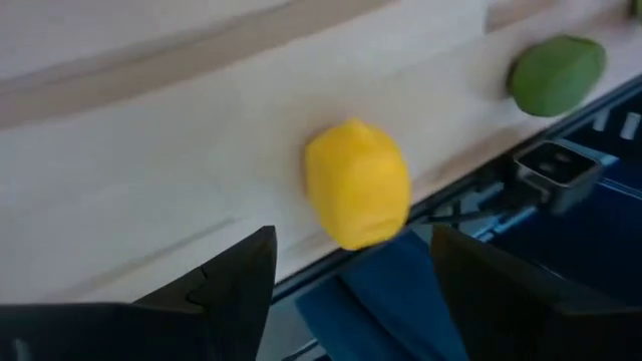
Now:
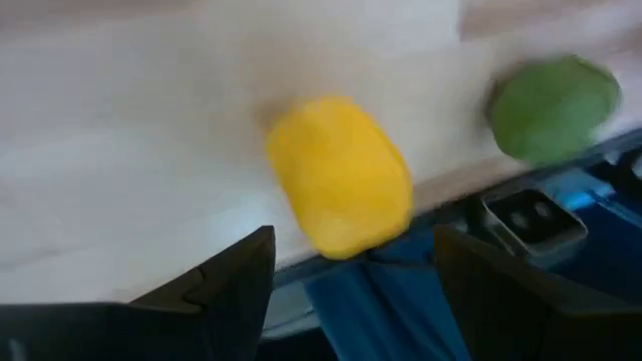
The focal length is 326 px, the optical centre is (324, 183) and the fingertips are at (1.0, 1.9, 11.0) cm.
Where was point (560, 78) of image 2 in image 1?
[559, 51]
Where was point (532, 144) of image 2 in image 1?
[546, 103]
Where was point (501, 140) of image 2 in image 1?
[521, 104]
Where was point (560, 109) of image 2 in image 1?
[563, 74]
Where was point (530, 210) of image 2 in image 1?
[552, 159]
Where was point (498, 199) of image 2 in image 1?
[525, 154]
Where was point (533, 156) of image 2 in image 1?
[549, 112]
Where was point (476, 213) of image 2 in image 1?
[510, 169]
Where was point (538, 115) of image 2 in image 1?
[547, 81]
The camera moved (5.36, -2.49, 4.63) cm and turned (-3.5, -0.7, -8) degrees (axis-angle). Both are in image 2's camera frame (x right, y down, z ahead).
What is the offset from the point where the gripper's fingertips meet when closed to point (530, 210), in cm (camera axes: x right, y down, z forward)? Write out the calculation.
Match in image 1: (552, 159)
Lens distortion: small
Corrected for the turn = (552, 159) rotated by (3.5, 0.7, 8) degrees = (561, 171)
Parallax in y = 171 - 210 = -39 px
Pixels from centre = 171 - 183 = -12 px
Depth = (focal length * move down - pixels from centre * move ahead) / parallax = (326 * (-2.49) - (-12) * 4.63) / (-39) = (-811.74 - (-55.56)) / (-39) = -756.18 / (-39) = 19.4 cm
Right of the camera = (x - centre x) * depth / focal length = (530 - 324) * 19.4 / 326 = 12.3 cm
Down from the camera = (y - centre y) * depth / focal length = (210 - 183) * 19.4 / 326 = 1.6 cm
From the fingertips = (right, down, depth) - fingertips = (12.3, 1.6, 19.4) - (1.0, 1.9, 11.0) = (11.3, -0.3, 8.4) cm
Between the fingers? no
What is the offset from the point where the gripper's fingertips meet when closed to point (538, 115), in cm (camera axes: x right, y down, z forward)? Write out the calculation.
Match in image 1: (547, 81)
Lens distortion: small, but the parallax is too slight for a reliable depth
Depth ~ 14.5 cm
Right of the camera = (x - centre x) * depth / focal length = (538 - 324) * 14.5 / 326 = 9.5 cm
Down from the camera = (y - centre y) * depth / focal length = (115 - 183) * 14.5 / 326 = -3.0 cm
From the fingertips = (right, down, depth) - fingertips = (9.5, -3.0, 14.5) - (1.0, 1.9, 11.0) = (8.5, -4.9, 3.5) cm
Between the fingers? no
